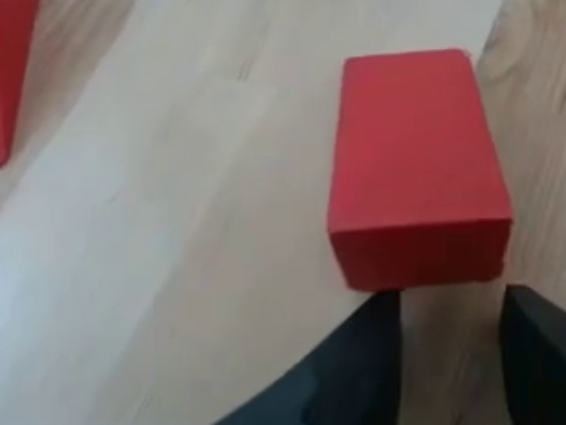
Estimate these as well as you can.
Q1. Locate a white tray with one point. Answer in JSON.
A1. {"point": null}

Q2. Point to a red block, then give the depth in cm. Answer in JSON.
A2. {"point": [418, 156], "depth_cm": 9}

